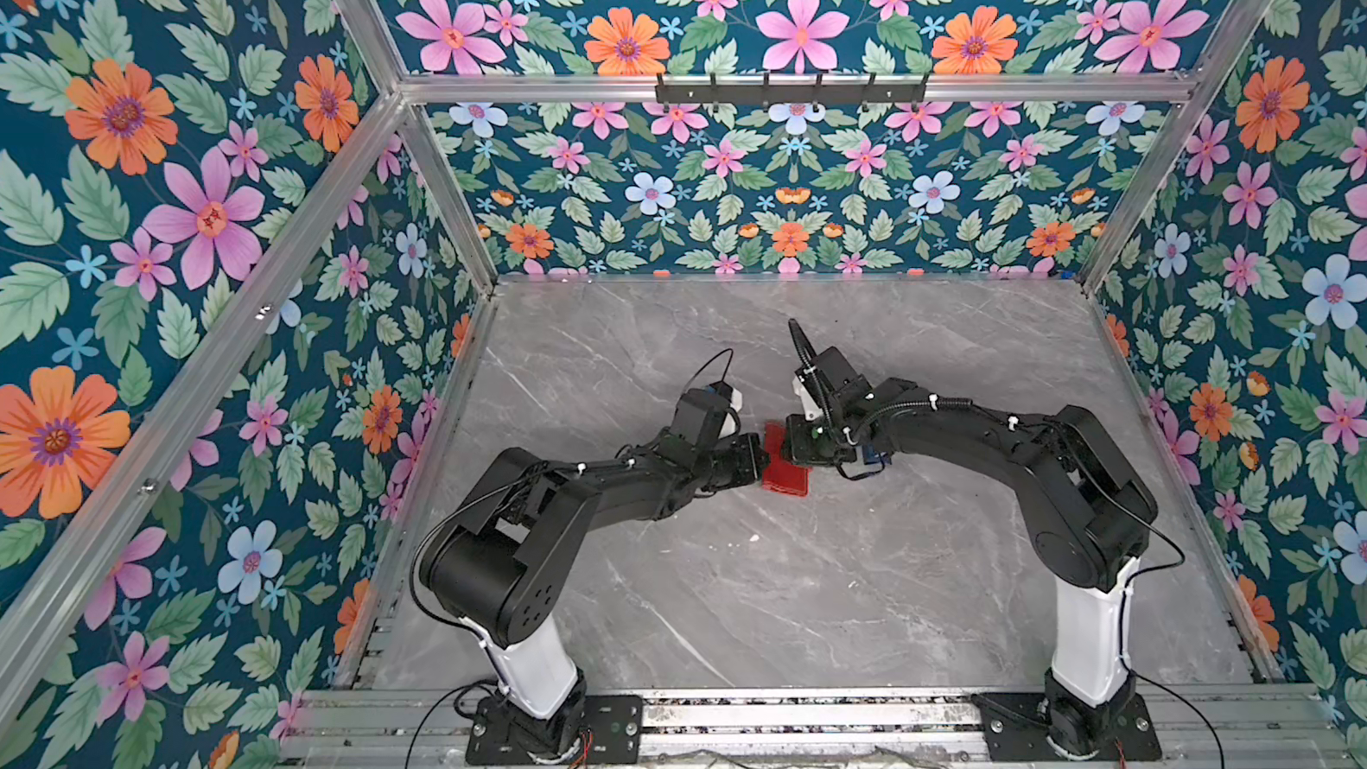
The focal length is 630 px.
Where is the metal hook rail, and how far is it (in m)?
(713, 93), 0.941 m
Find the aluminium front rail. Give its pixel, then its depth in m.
(1271, 730), 0.768 m
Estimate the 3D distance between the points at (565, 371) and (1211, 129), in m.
1.091
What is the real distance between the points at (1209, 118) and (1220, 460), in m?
0.513
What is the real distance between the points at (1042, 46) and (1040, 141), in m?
0.169
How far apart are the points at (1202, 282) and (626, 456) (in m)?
0.897
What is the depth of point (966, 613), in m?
0.847
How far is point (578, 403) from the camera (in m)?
1.058
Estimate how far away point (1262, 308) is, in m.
0.861
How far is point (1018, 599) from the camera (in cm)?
85.7
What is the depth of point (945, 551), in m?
0.899
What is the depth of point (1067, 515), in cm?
51.0
